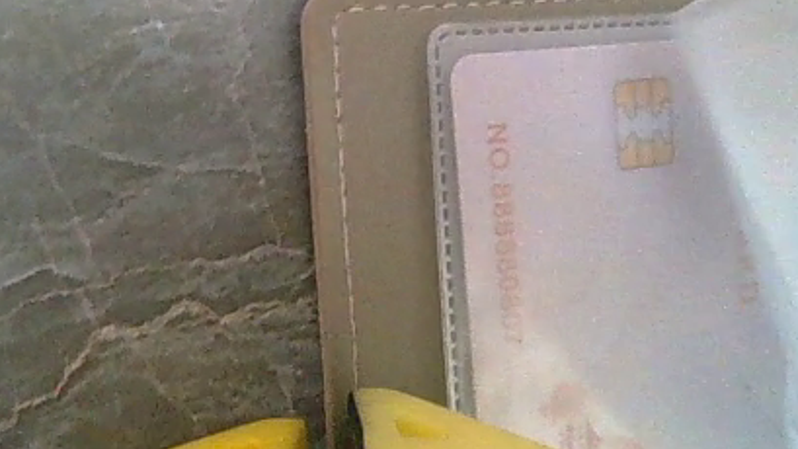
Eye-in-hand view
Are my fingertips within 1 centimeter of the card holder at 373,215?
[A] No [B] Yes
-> [A]
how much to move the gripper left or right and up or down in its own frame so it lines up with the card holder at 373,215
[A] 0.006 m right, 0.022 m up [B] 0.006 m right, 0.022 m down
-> [A]
